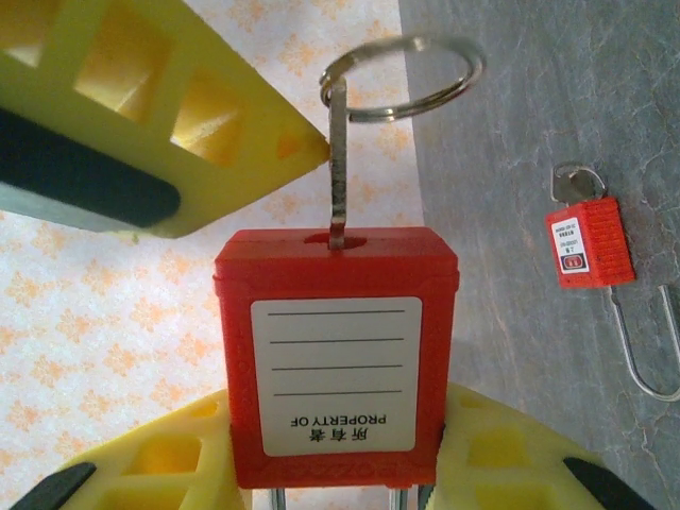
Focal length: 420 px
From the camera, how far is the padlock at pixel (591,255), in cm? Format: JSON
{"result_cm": 21.4}
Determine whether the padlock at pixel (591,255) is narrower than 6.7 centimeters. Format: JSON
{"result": true}
